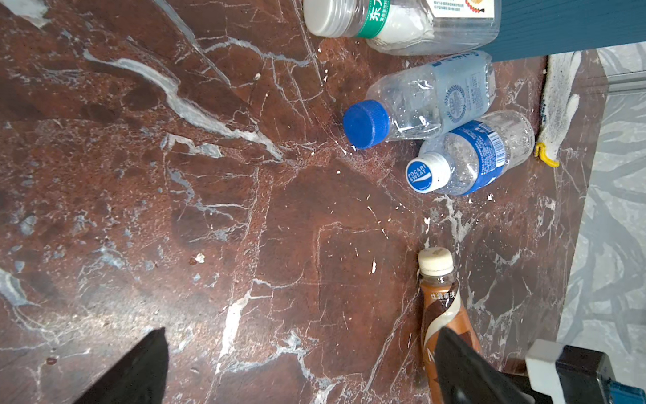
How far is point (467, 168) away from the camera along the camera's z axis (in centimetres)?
26.9

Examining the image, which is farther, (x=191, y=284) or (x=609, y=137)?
(x=609, y=137)

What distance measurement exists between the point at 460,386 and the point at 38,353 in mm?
192

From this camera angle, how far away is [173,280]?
183 mm

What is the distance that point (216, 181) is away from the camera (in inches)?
7.49

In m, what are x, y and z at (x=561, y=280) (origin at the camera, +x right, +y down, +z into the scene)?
(0.465, 0.141, 0.642)

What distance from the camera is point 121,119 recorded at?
153 millimetres

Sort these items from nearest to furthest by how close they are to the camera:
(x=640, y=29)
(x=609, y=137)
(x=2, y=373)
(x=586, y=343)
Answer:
(x=2, y=373) → (x=640, y=29) → (x=586, y=343) → (x=609, y=137)

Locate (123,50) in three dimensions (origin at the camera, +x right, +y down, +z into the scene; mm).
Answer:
(-108, -77, 149)

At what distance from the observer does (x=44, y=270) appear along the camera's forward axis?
144 mm

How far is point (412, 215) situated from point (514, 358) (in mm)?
376

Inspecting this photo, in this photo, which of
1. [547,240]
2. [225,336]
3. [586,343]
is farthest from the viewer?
[586,343]

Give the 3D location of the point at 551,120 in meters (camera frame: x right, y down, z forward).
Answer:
(0.362, -0.125, 0.500)

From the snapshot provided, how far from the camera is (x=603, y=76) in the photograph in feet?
2.219

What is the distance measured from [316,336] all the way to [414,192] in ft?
0.534

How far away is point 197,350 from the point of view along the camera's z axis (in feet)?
0.652

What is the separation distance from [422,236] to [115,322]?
28.3 cm

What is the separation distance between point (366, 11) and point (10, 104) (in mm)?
205

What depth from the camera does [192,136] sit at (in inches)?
6.98

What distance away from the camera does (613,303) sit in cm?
66.6

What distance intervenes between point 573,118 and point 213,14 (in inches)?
26.83

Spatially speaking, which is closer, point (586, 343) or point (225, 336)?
point (225, 336)

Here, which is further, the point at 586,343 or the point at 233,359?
the point at 586,343
